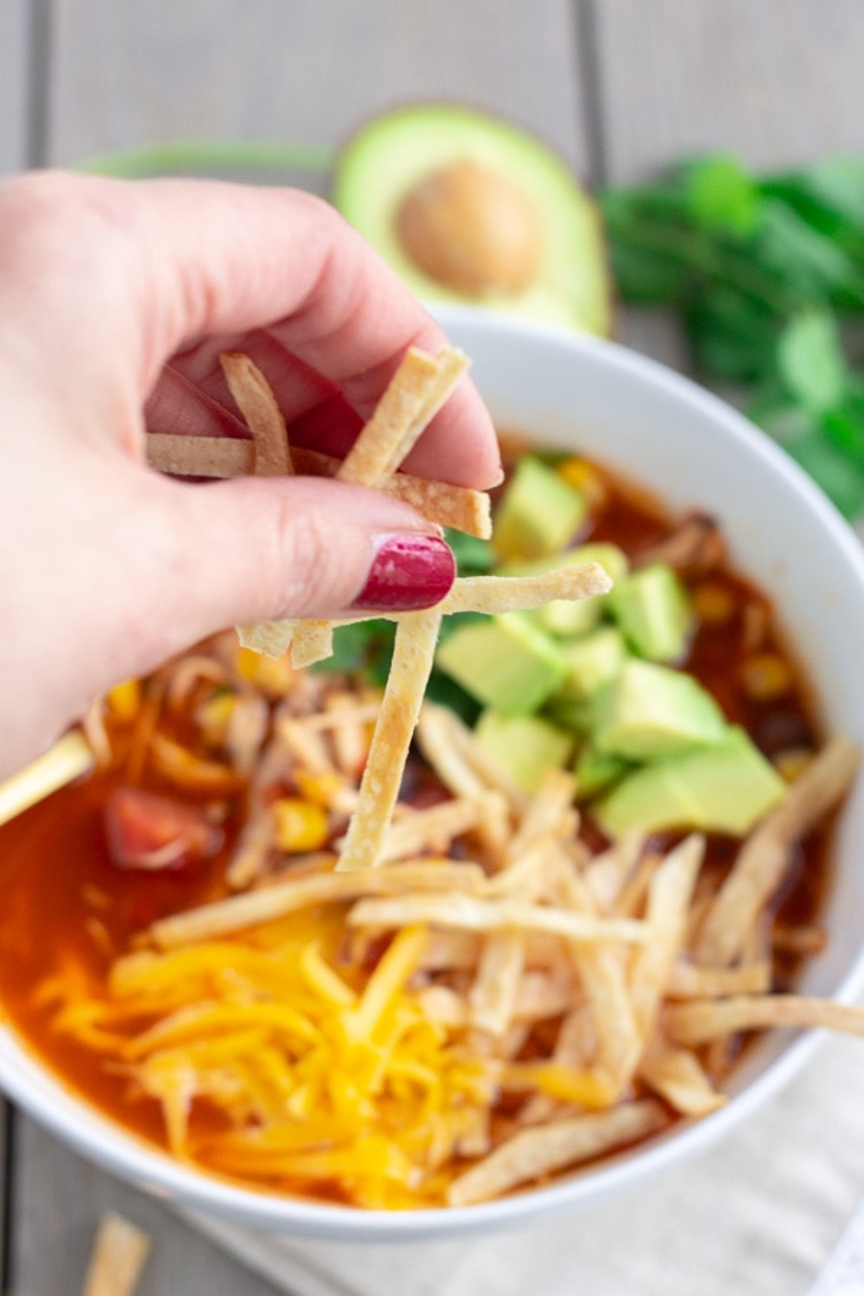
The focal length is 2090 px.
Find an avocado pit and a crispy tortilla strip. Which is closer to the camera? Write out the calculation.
Avocado pit: at (471, 231), depth ≈ 44.8 cm
Crispy tortilla strip: at (320, 464), depth ≈ 28.7 cm
Comparison: 28.7 < 44.8
Closer to the camera: crispy tortilla strip
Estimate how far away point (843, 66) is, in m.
0.518
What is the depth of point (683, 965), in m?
0.374
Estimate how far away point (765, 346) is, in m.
0.461
